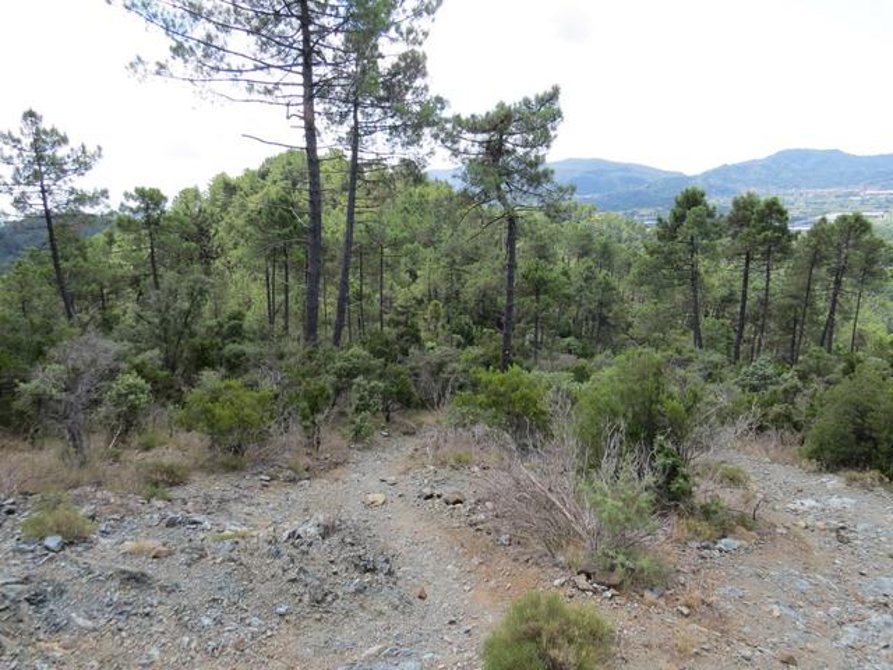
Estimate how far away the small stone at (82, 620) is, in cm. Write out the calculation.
Edge pixels: (69, 615), (94, 628)
True size ≈ 18.2 cm
Apparent size = √((94 − 69)² + (628 − 615)²) = 28 px
Focal length ≈ 540 px
Depth = focal length × true size ÷ apparent size = 540 × 18.2 ÷ 28 = 351.0 cm
